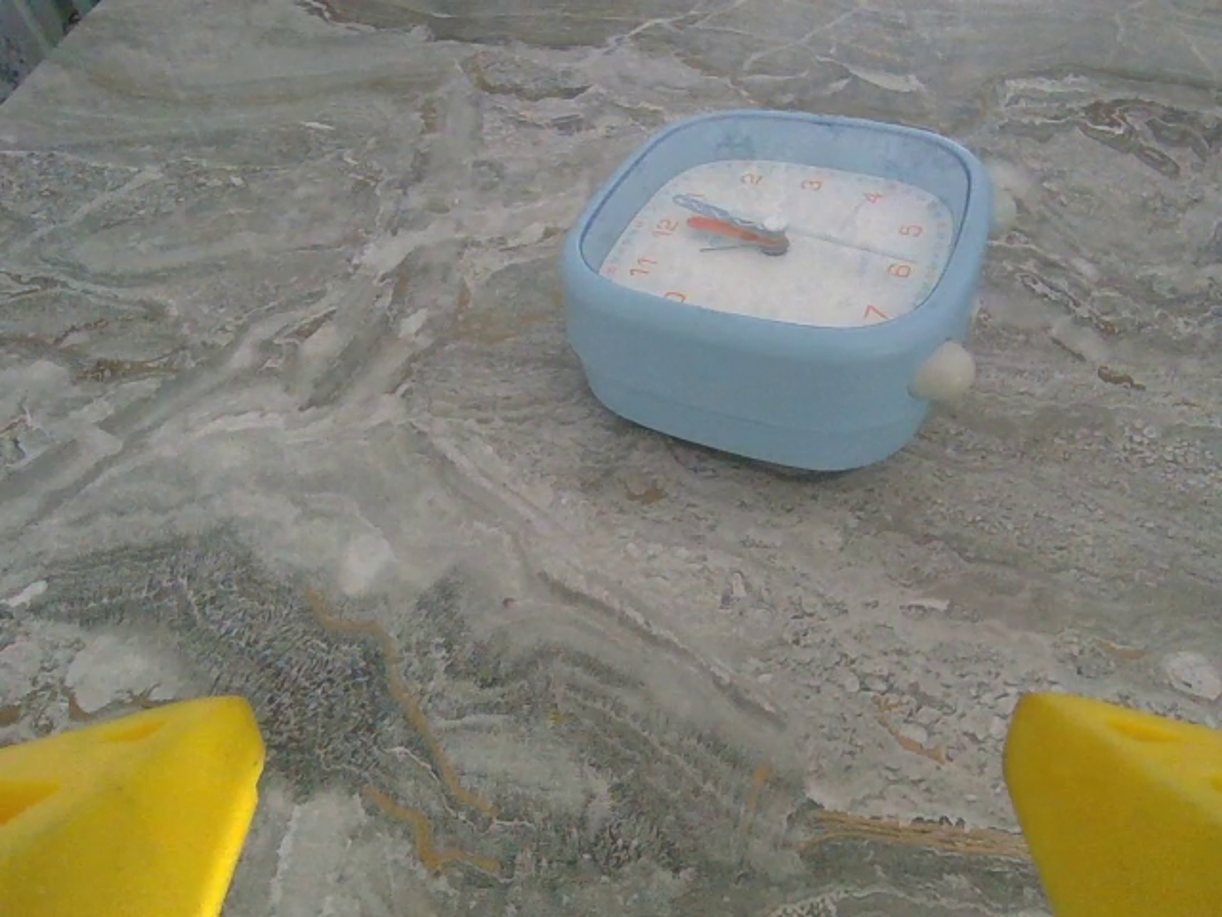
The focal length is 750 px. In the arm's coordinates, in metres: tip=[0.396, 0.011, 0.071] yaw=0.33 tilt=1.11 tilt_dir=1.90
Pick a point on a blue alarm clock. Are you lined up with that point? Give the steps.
Blue alarm clock: at (749, 373)
Where the gripper would land if lowered vertically: (627, 836)
Gap right in the picture ≈ 0.024 m
Gap up in the picture ≈ 0.077 m
Picture right, in the arm's axes = (cos(yaw), sin(yaw)) = (cos(0.33), sin(0.33)) = (0.946, 0.324)
Picture up, in the arm's axes = (-sin(yaw), cos(yaw)) = (-0.324, 0.946)
Move = gap right · picture right + gap up · picture up = 0.024 · (0.946, 0.324) + 0.077 · (-0.324, 0.946) = (-0.002, 0.081) m
Goal = tip + move = (0.396, 0.011) + (-0.002, 0.081) = (0.394, 0.092) m
Distance to move = √((-0.002)² + 0.081²) = 0.081 m
Lined up (within 0.02 m)? 0.081 ≥ 0.02, so no
